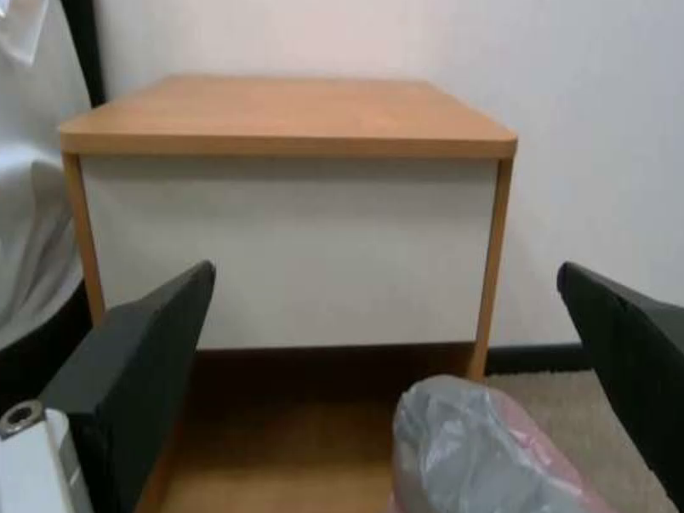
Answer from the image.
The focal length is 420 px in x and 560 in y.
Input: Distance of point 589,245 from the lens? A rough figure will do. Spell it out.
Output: seventy-eight centimetres
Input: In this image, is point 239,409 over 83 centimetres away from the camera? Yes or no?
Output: no
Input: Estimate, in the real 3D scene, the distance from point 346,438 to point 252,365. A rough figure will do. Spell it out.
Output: twenty-one centimetres
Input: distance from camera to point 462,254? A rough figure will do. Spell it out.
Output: thirty-nine centimetres
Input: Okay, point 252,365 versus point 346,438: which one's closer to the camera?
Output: point 346,438
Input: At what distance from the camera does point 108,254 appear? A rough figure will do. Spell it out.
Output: thirty-six centimetres
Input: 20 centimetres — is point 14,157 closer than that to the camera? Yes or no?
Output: no
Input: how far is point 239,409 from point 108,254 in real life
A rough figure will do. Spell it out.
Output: thirty-four centimetres
